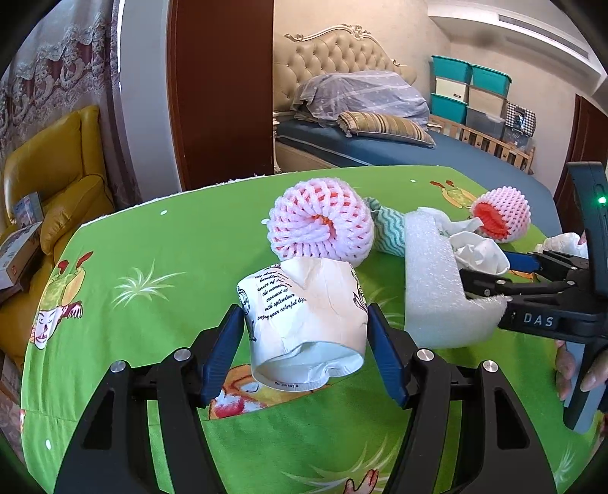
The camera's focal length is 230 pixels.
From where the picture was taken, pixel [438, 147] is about 124.0 centimetres away.
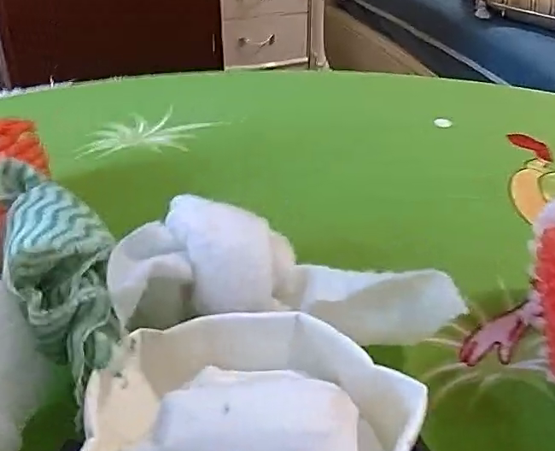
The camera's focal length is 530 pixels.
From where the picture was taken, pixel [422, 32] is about 125.3 centimetres away.
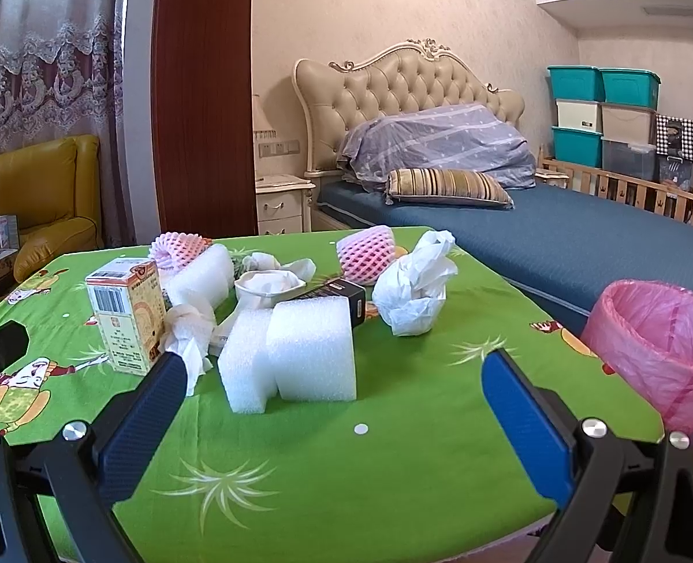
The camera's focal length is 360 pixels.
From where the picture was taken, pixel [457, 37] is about 227.9 centimetres away.
